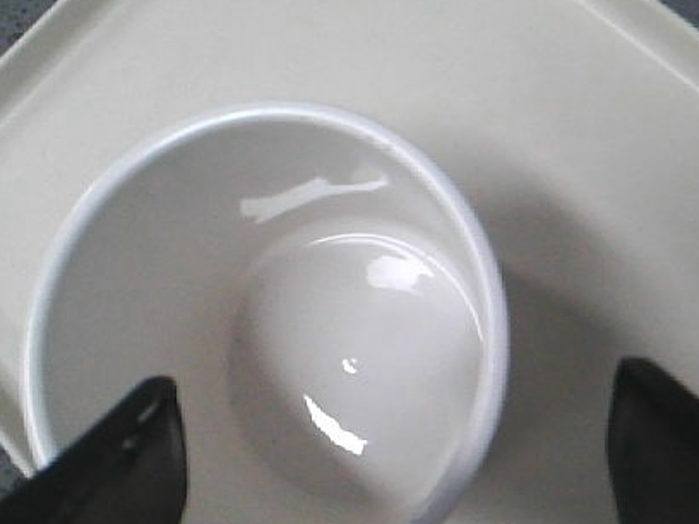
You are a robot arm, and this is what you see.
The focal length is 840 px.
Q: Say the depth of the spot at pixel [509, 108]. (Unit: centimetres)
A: 25 cm
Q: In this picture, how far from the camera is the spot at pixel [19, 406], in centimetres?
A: 26 cm
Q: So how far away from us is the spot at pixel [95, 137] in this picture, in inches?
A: 11 in
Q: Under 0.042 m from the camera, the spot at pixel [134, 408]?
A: no
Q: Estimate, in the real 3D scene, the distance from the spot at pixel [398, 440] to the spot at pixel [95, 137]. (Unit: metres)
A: 0.14 m
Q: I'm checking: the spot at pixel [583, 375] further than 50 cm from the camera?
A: no
